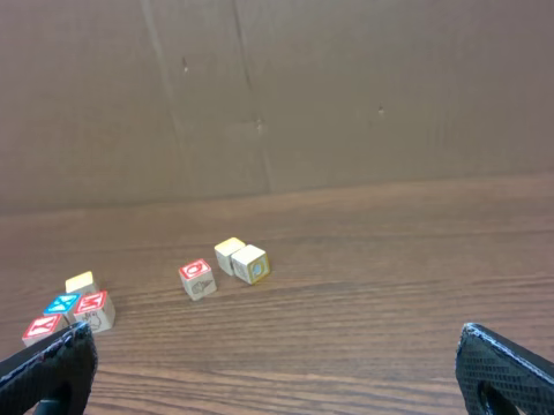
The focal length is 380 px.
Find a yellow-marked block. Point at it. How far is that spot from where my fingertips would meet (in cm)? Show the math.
Where the fingertips would meet: pixel (273, 343), depth ≈ 9.5 cm
Yellow-marked block: pixel (81, 284), depth ≈ 43.7 cm
Ahead = object depth - fingertip depth = 43.7 - 9.5 = 34.2 cm
Right of the fingertips ≈ -22.6 cm
Down from the fingertips ≈ 5.7 cm
Total distance = √(ahead² + right² + down²) = √(34.2² + (-22.6)² + 5.7²) = 41.4 cm
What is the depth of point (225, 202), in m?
0.656
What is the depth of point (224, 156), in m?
0.649
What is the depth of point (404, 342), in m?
0.317
